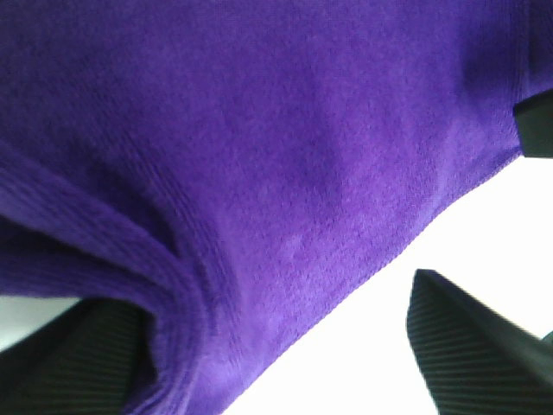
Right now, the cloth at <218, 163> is four centimetres from the gripper tips.
